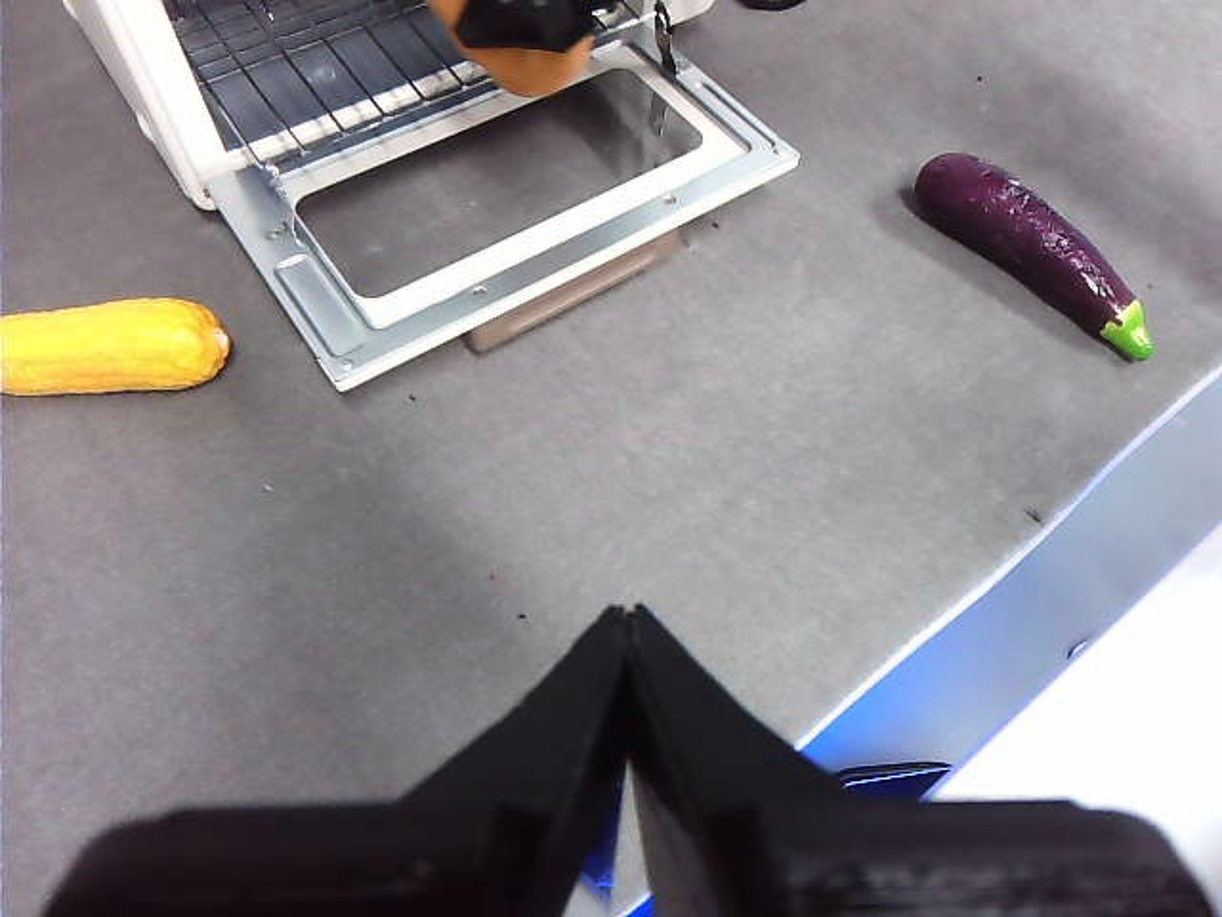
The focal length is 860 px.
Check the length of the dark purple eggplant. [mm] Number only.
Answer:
154
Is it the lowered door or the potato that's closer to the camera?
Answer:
potato
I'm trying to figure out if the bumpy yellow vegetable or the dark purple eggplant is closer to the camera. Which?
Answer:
bumpy yellow vegetable
